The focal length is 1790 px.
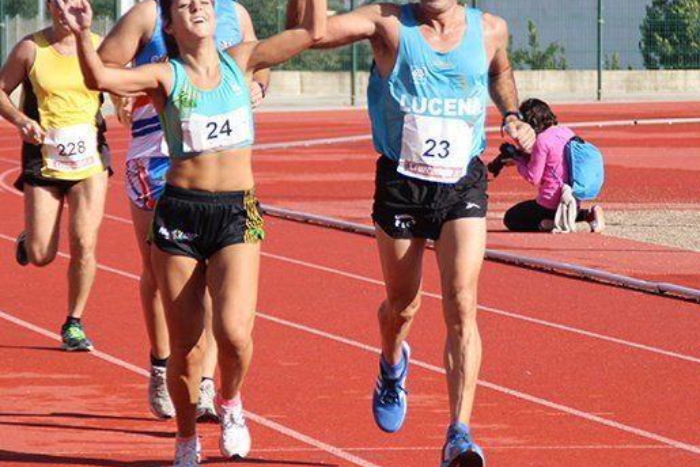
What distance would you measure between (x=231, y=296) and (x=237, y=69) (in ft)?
2.75

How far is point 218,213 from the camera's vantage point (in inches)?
250

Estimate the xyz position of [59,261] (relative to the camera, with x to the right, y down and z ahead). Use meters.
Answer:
(-2.09, 0.20, 12.86)

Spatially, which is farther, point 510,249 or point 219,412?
point 510,249

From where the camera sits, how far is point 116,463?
6.84 meters

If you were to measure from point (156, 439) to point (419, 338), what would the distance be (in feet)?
8.68

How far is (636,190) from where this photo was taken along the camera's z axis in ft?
60.7

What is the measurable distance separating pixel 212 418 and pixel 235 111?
66.9 inches

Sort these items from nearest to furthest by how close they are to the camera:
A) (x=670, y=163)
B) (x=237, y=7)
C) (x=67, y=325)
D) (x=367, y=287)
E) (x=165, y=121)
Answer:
(x=165, y=121)
(x=237, y=7)
(x=67, y=325)
(x=367, y=287)
(x=670, y=163)

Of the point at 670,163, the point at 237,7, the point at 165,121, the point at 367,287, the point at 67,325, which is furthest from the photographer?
the point at 670,163

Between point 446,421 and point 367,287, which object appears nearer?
point 446,421

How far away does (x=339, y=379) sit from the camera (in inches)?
336

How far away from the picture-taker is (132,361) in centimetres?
901

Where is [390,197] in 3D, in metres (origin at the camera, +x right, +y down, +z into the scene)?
(0.16, -0.14, 6.84)

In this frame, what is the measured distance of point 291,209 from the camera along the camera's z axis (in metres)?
16.4

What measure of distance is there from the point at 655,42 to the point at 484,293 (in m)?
28.1

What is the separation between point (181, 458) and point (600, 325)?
4139 mm

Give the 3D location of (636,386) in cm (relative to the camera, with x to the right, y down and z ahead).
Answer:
(134, 71, 835)

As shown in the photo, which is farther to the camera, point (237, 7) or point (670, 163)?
point (670, 163)

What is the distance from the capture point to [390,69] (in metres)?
6.83

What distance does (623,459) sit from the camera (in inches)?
271

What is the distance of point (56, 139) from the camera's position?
9.35 metres

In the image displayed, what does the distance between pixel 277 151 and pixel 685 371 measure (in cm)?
1558
